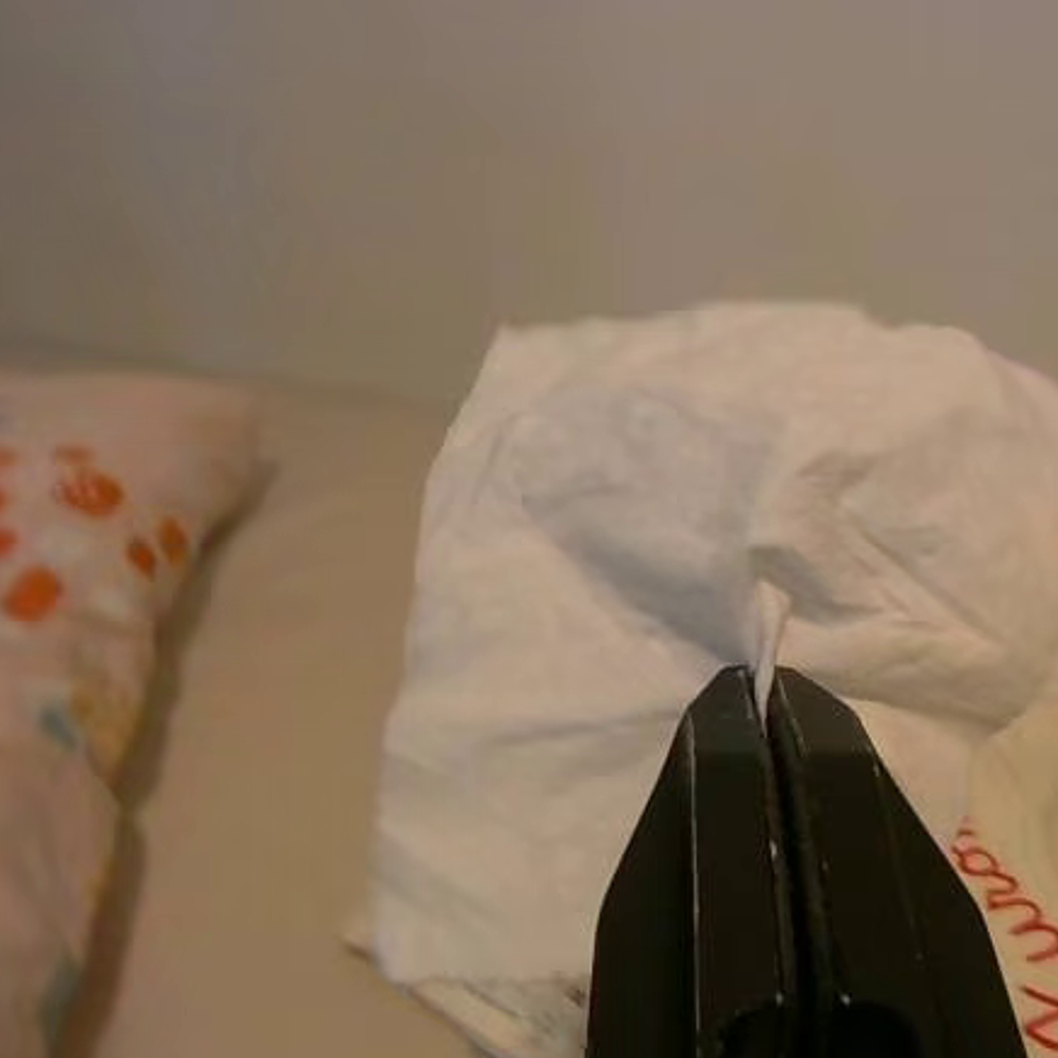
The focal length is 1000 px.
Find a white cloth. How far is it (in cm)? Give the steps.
Location: (835, 496)
Edges: (408, 645), (1054, 645)
Span in the image = 1054 - 408 = 646 px
Actual span ≈ 9.2 cm
Distance from the camera = focal length * actual span / span in the image = 1000 * 9.2 / 646 = 14.2 cm
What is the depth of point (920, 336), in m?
0.151
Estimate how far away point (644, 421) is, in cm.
13.9
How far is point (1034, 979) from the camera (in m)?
0.456
